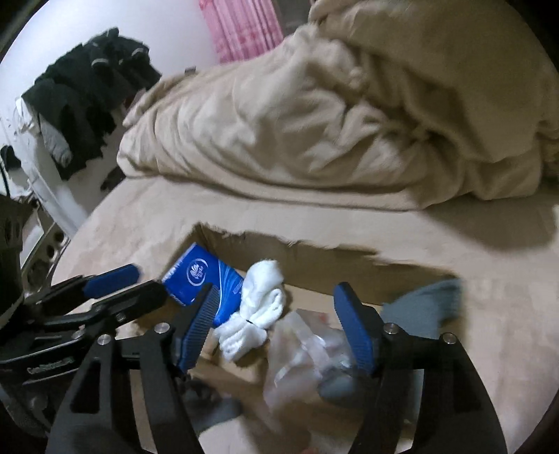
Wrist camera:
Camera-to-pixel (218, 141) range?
Around 319 mm

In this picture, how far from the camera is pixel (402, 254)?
Around 216 mm

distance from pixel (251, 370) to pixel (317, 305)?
Around 90 mm

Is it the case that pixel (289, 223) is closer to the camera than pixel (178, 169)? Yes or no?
Yes

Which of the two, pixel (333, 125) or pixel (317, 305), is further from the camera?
Pixel (333, 125)

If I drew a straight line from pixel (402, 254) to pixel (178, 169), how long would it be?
Around 441 mm

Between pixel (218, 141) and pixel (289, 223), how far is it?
Around 176 mm

